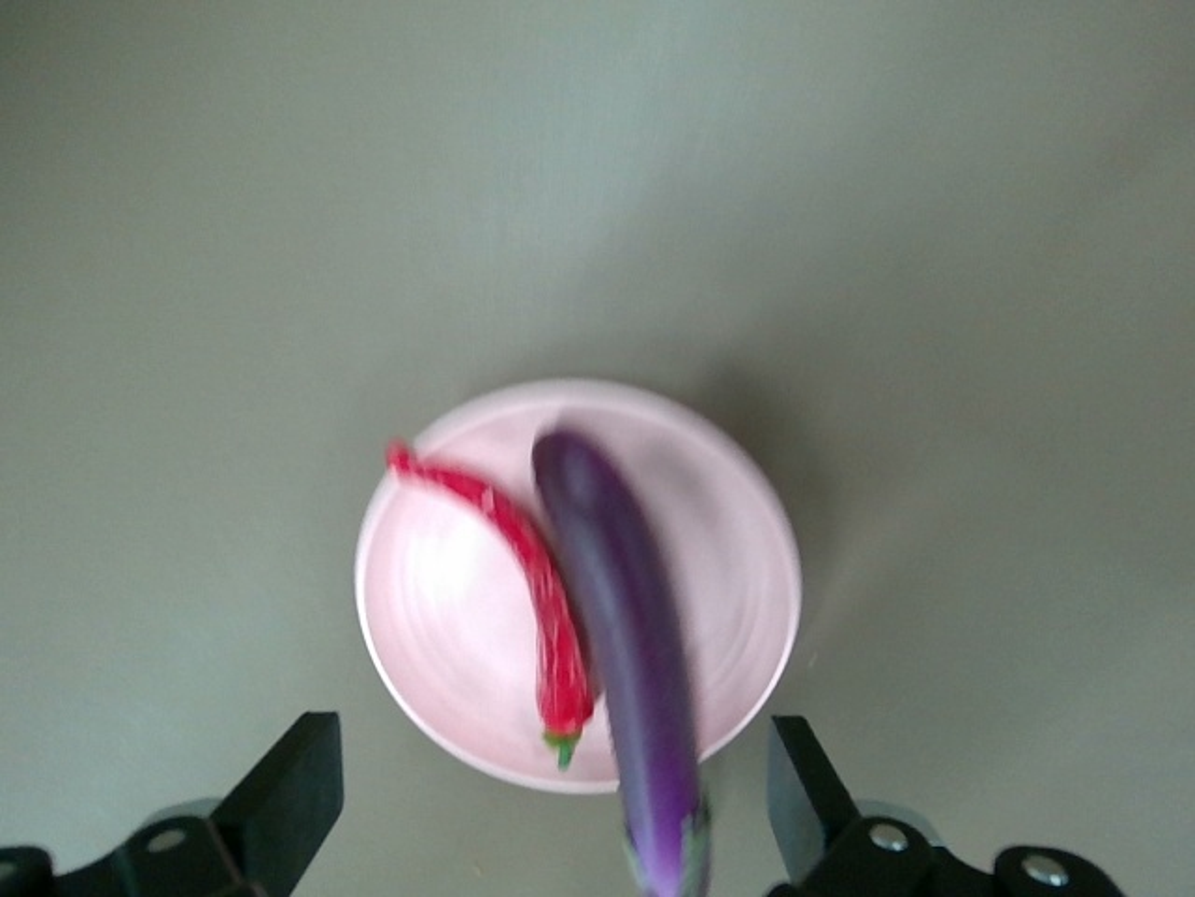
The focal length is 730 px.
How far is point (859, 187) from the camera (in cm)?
29.4
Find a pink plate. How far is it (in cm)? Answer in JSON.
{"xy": [439, 636], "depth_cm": 35.1}
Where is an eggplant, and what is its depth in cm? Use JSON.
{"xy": [626, 636], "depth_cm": 31.1}
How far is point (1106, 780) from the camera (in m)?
0.362
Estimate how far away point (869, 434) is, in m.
0.322
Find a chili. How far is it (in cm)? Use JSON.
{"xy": [555, 628], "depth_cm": 32.2}
